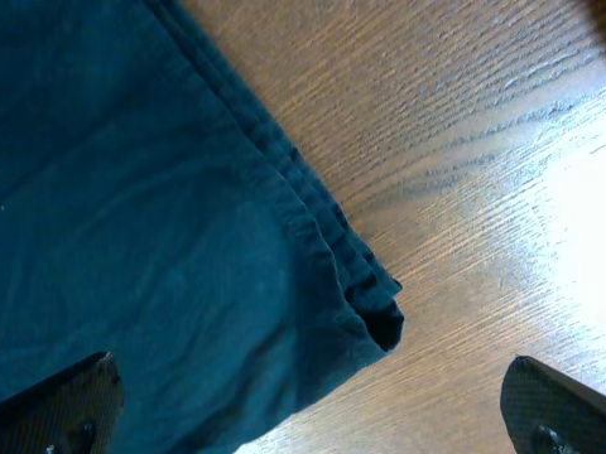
In camera coordinates, the spot at (312, 169) has a depth of 18.2 cm.
In camera coordinates, the spot at (581, 416) has a depth of 6.9 cm.
In camera coordinates, the spot at (370, 72) has a depth of 16.5 cm.
